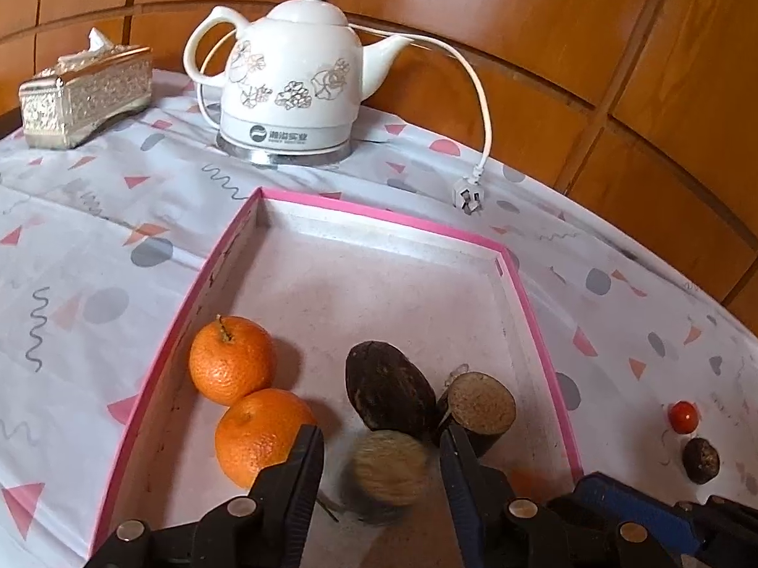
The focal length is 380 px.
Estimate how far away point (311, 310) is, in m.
0.214
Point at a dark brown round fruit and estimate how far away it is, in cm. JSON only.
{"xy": [388, 390], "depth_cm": 15.3}
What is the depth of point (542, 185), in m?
0.424
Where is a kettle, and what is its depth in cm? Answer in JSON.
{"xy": [295, 81], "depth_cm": 27.8}
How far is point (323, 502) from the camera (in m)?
0.143
